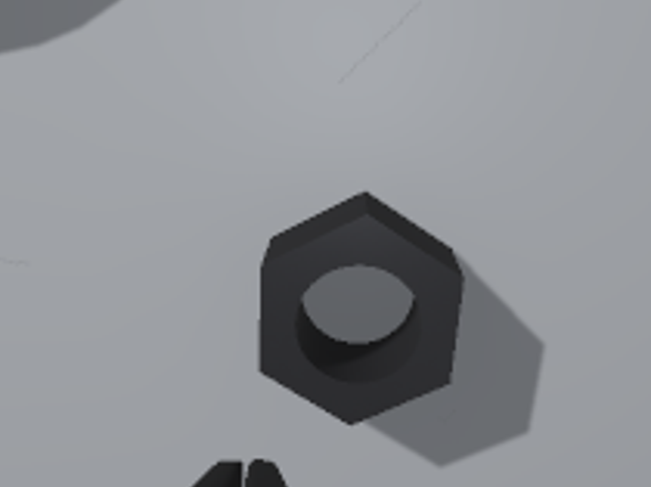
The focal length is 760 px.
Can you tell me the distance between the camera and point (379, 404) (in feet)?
0.49

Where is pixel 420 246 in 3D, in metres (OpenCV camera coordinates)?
(0.018, 0.001, 0.144)

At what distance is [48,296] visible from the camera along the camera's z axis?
16.9 cm

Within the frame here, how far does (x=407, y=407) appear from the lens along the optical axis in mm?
174

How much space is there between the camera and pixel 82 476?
0.18 meters

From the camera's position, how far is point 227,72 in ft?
0.51

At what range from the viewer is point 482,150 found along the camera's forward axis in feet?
0.52

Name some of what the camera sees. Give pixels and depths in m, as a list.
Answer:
- nut (367, 364): 0.158 m

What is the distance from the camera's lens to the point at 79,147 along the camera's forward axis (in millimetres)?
160

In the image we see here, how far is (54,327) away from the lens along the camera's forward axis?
0.17 m
